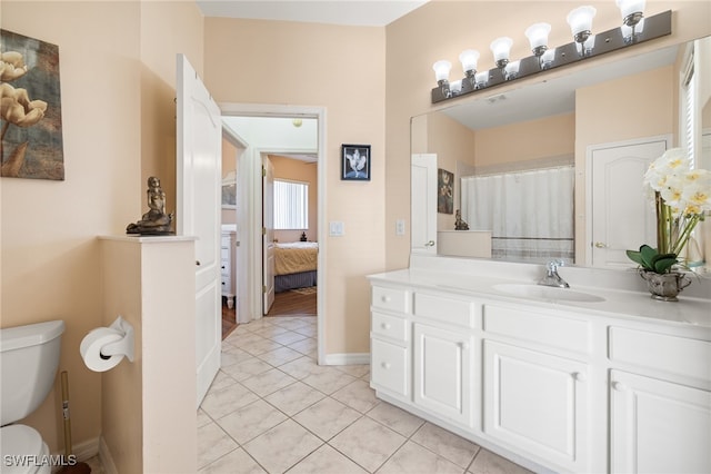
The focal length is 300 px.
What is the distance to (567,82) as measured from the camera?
1.58 meters

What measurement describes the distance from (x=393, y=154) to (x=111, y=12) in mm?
1828

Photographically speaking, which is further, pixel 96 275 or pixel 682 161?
pixel 96 275

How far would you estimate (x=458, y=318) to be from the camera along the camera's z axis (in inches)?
58.7

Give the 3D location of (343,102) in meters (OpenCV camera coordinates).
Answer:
(-0.09, -1.08, 2.38)

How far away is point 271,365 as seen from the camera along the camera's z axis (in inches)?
94.6

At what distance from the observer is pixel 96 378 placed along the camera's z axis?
148 cm

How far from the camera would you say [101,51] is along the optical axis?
147cm

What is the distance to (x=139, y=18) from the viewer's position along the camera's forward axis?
1596mm

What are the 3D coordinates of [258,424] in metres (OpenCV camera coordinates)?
(-0.55, 1.07, 1.68)

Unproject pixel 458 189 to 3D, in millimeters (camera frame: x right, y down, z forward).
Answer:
(693, -318, 1993)

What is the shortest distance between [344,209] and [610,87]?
67.8 inches

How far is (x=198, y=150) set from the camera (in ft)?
6.00

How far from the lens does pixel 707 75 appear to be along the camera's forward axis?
1.22 metres

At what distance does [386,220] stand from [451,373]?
1253 millimetres

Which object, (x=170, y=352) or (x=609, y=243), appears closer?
(x=170, y=352)

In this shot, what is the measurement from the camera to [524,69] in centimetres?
170

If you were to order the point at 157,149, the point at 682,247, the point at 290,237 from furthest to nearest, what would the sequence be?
the point at 290,237, the point at 157,149, the point at 682,247

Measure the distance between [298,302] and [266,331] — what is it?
4.05ft

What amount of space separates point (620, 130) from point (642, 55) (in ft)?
1.12

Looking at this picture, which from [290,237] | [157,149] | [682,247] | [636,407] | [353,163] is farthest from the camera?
[290,237]

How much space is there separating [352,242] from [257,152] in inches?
73.9
